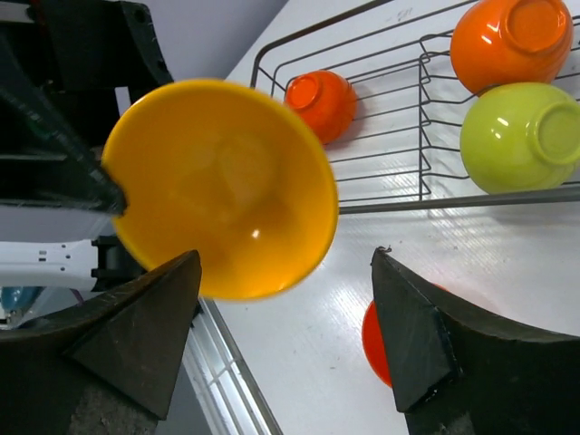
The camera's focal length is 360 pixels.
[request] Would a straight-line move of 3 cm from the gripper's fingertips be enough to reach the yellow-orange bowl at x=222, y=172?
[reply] No.
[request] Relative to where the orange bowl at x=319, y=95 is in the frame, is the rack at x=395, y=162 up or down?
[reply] down
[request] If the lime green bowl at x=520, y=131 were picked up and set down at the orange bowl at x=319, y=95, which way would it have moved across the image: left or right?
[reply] left
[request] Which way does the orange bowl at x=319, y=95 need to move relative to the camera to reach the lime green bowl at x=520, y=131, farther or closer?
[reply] closer
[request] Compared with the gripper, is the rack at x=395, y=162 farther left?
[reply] No.
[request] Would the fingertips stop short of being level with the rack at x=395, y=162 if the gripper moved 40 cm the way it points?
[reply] No.
